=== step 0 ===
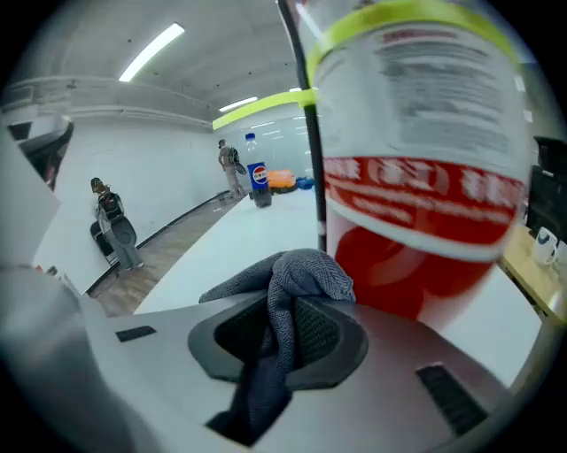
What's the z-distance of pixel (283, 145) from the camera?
448 centimeters
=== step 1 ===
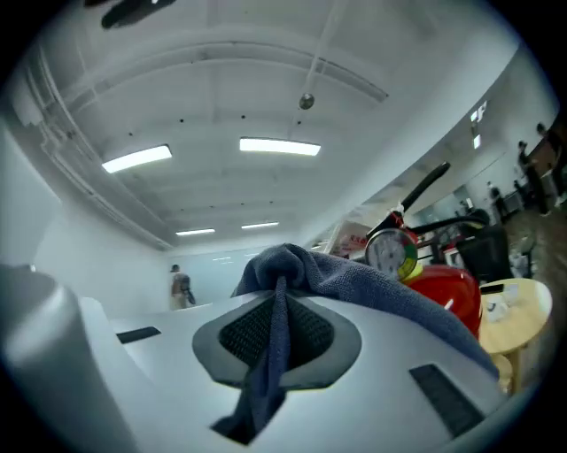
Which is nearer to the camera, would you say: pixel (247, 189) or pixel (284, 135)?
pixel (284, 135)
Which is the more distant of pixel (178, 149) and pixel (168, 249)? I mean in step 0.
pixel (178, 149)
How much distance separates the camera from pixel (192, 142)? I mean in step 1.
209 centimeters
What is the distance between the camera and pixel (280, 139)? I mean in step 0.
439 centimeters
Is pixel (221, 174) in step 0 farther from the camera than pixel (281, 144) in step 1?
yes
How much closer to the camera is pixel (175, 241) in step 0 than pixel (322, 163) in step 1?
120 centimeters
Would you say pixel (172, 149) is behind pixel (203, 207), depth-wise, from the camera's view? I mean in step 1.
no
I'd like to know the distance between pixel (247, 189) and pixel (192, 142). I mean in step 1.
200 centimeters
